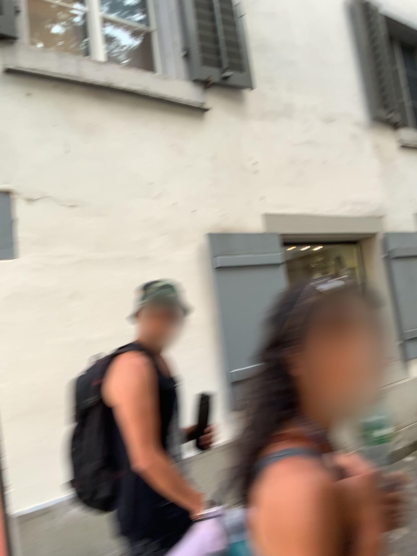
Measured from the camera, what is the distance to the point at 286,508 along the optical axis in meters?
0.68

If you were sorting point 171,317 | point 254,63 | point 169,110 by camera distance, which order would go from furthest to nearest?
1. point 254,63
2. point 169,110
3. point 171,317

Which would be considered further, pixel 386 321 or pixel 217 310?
pixel 386 321

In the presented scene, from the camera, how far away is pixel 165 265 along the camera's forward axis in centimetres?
303

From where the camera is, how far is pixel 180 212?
315cm

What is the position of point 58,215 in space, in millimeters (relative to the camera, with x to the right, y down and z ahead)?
(-867, -353, 2674)

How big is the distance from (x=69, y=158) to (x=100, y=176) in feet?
0.67

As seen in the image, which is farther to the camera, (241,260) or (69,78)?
(241,260)

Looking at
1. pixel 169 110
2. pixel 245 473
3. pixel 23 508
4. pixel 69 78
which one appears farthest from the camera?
pixel 169 110

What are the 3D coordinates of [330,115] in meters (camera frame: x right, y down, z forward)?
(1.12, -1.49, 4.29)

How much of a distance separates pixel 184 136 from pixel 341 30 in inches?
98.6

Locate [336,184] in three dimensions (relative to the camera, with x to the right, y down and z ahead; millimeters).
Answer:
(1141, -823, 4164)

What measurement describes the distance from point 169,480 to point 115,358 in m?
0.45

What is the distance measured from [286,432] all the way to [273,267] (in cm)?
275

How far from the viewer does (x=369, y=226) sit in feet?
14.3

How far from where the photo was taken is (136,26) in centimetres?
343

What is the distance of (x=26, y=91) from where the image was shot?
2.66 m

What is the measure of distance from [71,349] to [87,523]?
2.93 feet

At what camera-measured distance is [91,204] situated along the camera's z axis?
280 cm

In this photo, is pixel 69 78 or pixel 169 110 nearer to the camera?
pixel 69 78

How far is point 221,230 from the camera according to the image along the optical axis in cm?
331

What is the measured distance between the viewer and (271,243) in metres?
3.49

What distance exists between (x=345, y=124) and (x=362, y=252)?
1.24 m
